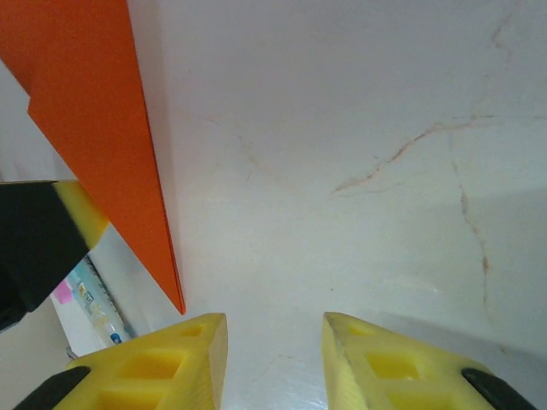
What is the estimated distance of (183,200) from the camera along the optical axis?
17.7cm

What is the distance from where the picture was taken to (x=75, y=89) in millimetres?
184

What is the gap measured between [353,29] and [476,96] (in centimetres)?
3.5

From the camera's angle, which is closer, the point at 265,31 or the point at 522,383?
the point at 522,383

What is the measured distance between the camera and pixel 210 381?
7.4 cm

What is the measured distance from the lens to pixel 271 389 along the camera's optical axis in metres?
0.173

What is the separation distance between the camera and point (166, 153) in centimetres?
17.4

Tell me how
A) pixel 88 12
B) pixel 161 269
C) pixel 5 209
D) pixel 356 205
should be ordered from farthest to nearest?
pixel 161 269 > pixel 88 12 > pixel 5 209 > pixel 356 205

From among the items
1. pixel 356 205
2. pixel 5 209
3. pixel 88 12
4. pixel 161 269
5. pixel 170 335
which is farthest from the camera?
pixel 161 269

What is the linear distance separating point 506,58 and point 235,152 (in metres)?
0.091

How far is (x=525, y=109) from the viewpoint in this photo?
71 millimetres

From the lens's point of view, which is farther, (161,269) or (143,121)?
(161,269)

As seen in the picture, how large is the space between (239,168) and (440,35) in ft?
0.269

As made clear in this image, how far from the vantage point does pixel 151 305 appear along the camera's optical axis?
256mm

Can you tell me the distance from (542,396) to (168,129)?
163 mm

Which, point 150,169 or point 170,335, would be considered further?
point 150,169

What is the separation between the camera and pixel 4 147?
0.469m

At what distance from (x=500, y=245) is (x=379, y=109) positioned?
0.144 feet

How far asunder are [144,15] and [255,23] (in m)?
0.070

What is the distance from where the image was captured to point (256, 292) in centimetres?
15.6

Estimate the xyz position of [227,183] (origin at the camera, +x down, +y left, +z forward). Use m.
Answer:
(-0.009, 0.019, 0.146)

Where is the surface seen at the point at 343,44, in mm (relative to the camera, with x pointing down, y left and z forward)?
(-43, -19, 93)

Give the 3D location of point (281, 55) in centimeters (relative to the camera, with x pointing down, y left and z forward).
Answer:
(-4.6, -0.3, 10.8)
